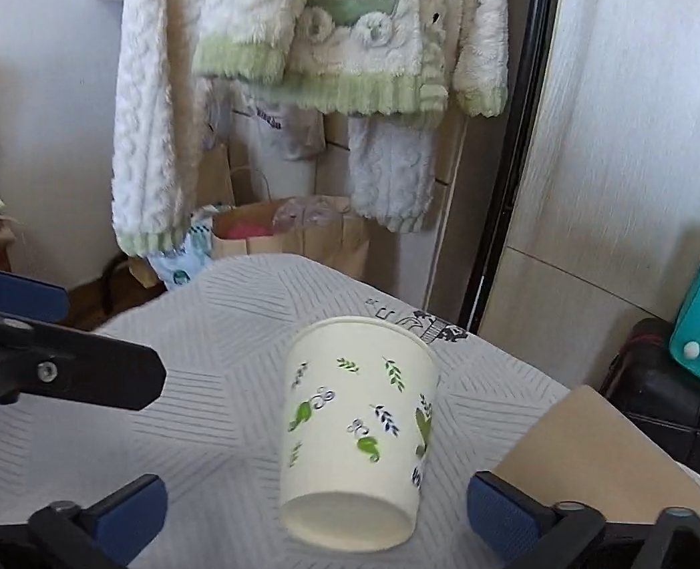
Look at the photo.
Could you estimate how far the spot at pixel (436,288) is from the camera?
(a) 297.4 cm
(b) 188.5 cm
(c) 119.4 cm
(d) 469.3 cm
(c)

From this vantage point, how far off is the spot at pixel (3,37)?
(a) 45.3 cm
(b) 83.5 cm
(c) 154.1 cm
(b)

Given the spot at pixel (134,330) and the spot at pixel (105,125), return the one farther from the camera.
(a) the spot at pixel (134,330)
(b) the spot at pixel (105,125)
(b)

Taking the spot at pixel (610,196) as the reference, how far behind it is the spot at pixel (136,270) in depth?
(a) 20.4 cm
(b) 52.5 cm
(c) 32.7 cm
(b)

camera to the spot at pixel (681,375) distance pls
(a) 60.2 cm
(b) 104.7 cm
(a)

